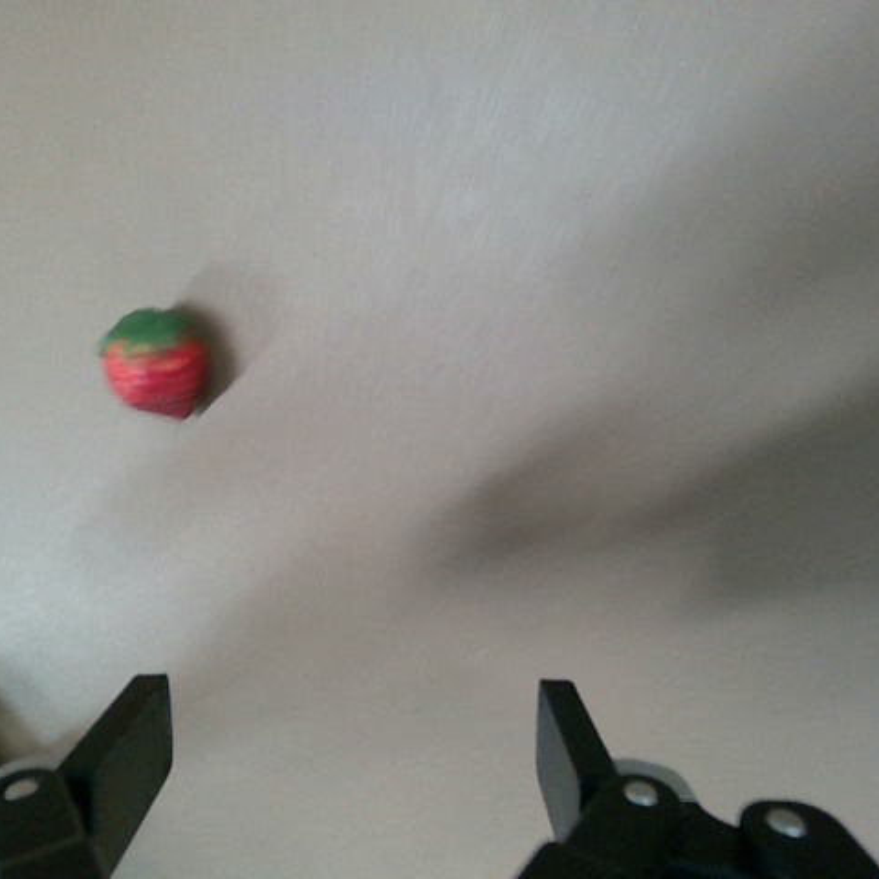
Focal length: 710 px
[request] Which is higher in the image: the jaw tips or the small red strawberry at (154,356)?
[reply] the small red strawberry at (154,356)
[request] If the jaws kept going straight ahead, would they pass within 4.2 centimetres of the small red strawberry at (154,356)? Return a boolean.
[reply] false
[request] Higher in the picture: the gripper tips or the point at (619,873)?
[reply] the gripper tips
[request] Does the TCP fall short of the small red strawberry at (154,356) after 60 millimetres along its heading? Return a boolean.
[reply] true
